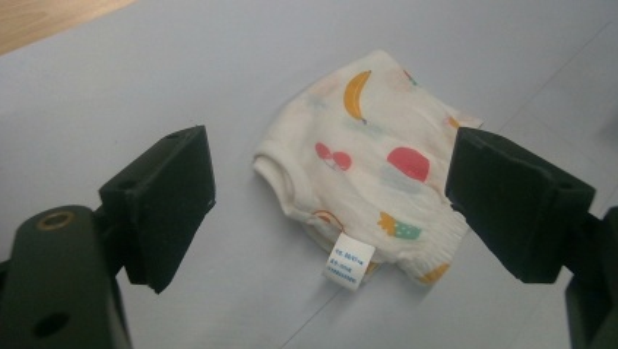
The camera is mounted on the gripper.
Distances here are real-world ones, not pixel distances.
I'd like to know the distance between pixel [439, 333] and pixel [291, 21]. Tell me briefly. The distance is about 273 millimeters.
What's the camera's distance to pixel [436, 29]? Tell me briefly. 304 millimeters from the camera.
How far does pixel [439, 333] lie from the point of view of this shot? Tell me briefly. The depth is 187 millimeters.
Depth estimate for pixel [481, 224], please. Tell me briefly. Pixel [481, 224] sits about 91 millimeters away.
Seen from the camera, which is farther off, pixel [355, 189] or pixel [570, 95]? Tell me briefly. Pixel [570, 95], I'd say.
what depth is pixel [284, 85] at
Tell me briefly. It's roughly 257 millimeters from the lens.
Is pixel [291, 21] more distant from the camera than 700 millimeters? no
